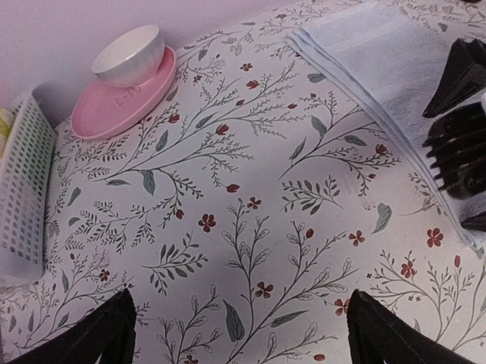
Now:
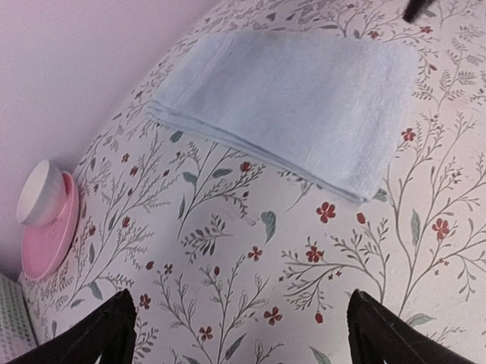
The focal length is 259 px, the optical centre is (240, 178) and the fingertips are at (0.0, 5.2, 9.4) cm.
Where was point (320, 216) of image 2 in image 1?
[428, 238]
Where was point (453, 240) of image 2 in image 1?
out of view
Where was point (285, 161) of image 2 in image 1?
[424, 168]
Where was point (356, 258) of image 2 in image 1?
[437, 294]
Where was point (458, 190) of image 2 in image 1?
out of view
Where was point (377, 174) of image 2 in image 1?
out of view
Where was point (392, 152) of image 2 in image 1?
out of view
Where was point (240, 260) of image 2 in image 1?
[339, 236]
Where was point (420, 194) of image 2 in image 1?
out of view
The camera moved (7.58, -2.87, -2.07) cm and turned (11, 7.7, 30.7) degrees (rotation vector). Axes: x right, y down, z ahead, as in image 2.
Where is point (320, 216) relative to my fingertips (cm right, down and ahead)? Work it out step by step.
Same point in image 1: (428, 238)
Lens distortion: too large to triangulate
Depth by eye ≈ 20.2 cm
Right of the camera ≈ 6.5 cm
Down from the camera ≈ 3.1 cm
From the fingertips = (right, down, depth) − fingertips = (6.5, 3.1, 20.2) − (0.0, 5.2, 9.4) = (6.5, -2.1, 10.8) cm
Between the fingers? no
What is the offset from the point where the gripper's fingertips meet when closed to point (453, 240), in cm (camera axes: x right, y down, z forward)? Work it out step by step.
Same point in image 1: out of view, so can't triangulate
Depth by eye ≈ 14.4 cm
Right of the camera ≈ 15.9 cm
Down from the camera ≈ 4.7 cm
From the fingertips = (right, down, depth) − fingertips = (15.9, 4.7, 14.4) − (0.0, 5.2, 9.4) = (15.9, -0.5, 5.0) cm
Between the fingers? no
